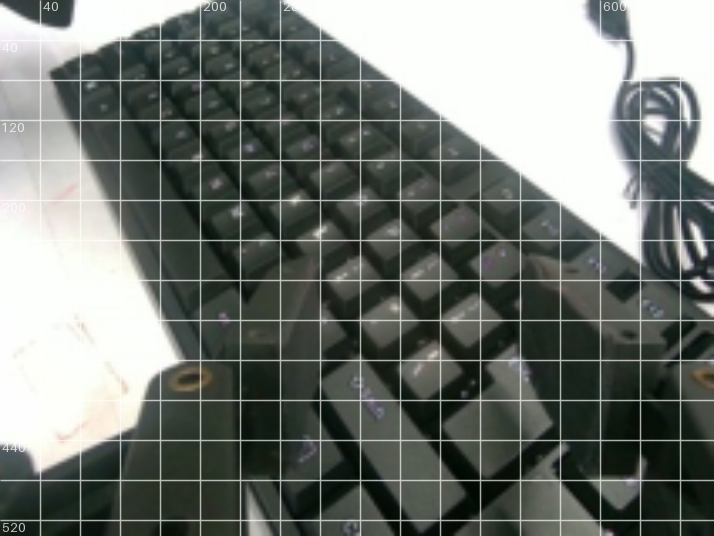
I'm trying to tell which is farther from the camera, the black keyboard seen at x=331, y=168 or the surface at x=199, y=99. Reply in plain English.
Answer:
The more distant is the surface at x=199, y=99.
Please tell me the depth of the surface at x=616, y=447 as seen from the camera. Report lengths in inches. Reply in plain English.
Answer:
Approximately 2.8 inches.
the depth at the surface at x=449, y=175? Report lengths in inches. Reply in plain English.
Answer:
Looks like 6.7 inches.
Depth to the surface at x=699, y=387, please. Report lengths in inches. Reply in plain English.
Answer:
It's 2.4 inches away.
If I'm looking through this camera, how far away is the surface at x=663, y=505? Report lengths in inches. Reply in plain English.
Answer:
2.5 inches or so.
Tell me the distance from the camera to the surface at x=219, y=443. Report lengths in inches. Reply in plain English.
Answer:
2.3 inches from the camera.
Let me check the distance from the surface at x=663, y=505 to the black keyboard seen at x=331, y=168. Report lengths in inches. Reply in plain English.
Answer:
My estimate is 5.7 inches.
